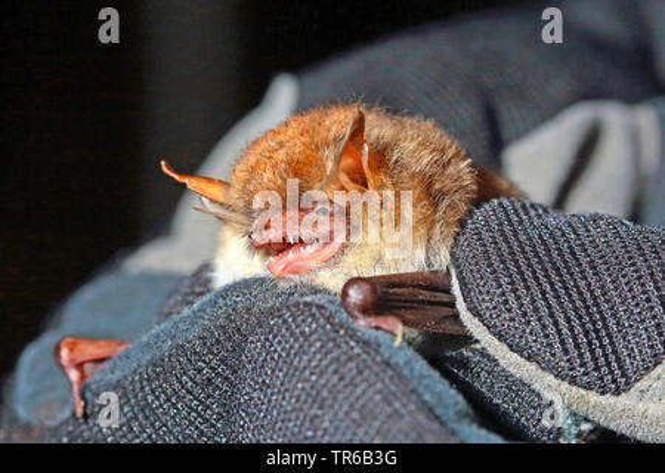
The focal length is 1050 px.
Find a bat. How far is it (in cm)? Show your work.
Location: (328, 216)
Edges: (58, 354), (506, 181)
Size in the image = √((506 − 58)² + (354 − 181)²) = 480 px
Actual size ≈ 4.8 cm
Depth = focal length × actual size / size in the image = 1050 × 4.8 / 480 = 10.5 cm
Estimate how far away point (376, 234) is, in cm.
10.3
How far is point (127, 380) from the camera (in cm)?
10.6
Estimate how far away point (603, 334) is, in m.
0.09
